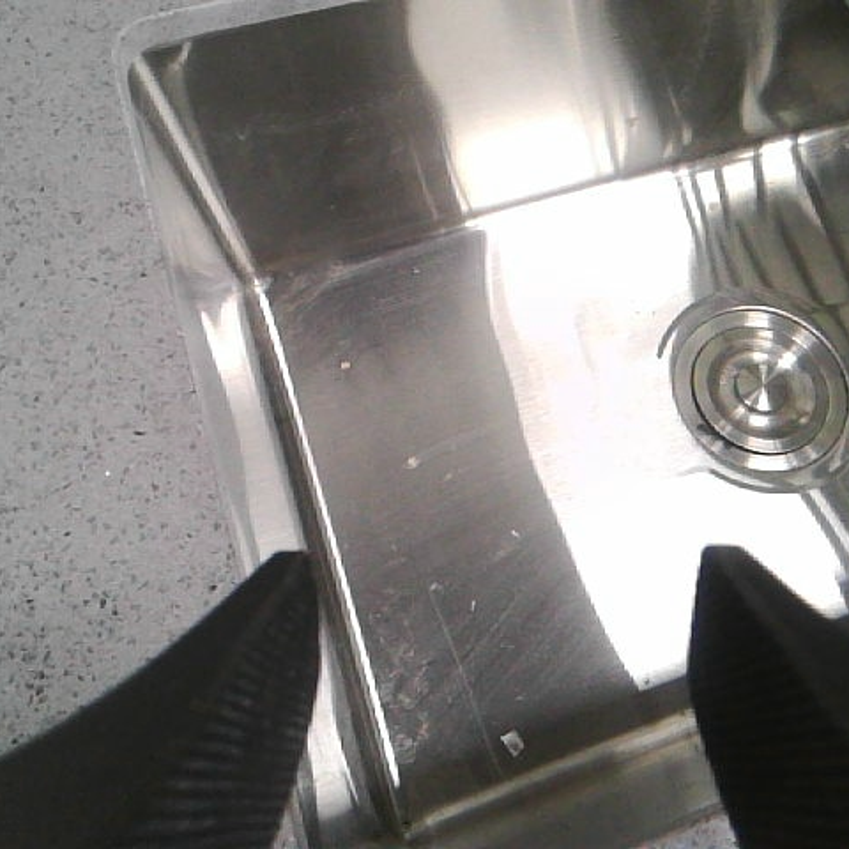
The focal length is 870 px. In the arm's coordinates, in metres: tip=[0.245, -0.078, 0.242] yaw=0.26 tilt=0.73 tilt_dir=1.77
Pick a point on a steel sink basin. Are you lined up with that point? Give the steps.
Steel sink basin: pixel (492, 266)
Spot straight below the gripper: (447, 678)
Offset right in the image ≈ 0.020 m
Offset up in the image ≈ 0.242 m
Image right, in the arm's axes = (cos(yaw), sin(yaw)) = (cos(0.26), sin(0.26)) = (0.966, 0.257)
Image up, in the arm's axes = (-sin(yaw), cos(yaw)) = (-0.257, 0.966)
Move = offset right × image right + offset up × image up = 0.020 × (0.966, 0.257) + 0.242 × (-0.257, 0.966) = (-0.043, 0.239) m
Goal = tip + move = (0.245, -0.078) + (-0.043, 0.239) = (0.202, 0.161) m
Length of the move = √((-0.043)² + 0.239²) = 0.243 m
Lined up (within 0.02 m)? 0.243 ≥ 0.02, so no
